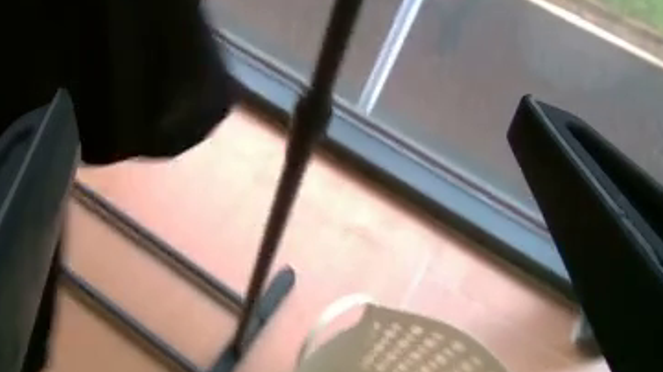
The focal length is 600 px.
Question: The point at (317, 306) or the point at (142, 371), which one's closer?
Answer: the point at (142, 371)

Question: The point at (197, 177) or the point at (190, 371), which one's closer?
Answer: the point at (190, 371)

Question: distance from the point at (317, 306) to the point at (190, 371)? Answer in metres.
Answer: about 0.32 metres

